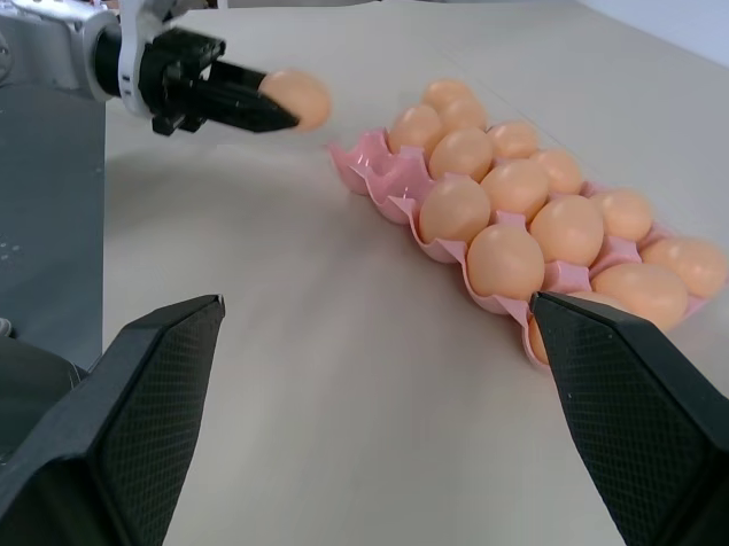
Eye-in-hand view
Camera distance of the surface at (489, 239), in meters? Depth: 0.237 m.
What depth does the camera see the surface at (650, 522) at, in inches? Somewhere near 2.6 in.
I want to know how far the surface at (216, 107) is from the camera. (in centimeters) I'd estimate 29.0 cm.
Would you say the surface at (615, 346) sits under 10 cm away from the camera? Yes
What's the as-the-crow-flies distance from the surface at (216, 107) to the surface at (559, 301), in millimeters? It comes to 264 mm.
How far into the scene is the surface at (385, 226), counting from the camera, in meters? Somewhere near 0.314 m.
